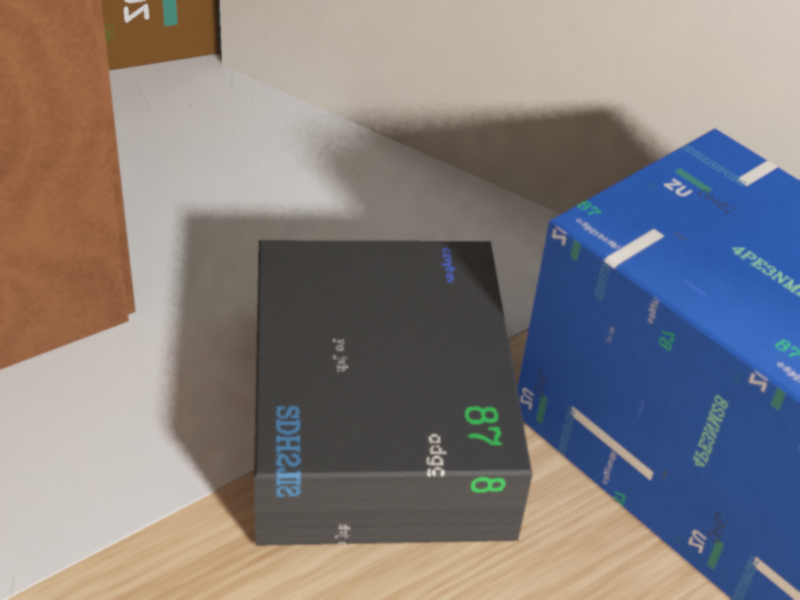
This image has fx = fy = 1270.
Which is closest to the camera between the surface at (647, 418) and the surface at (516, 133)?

The surface at (647, 418), by the look of it.

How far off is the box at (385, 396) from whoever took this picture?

Around 0.34 metres.

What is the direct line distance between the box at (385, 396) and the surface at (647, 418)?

0.07 metres or so.

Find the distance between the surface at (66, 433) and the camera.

0.36 metres from the camera.

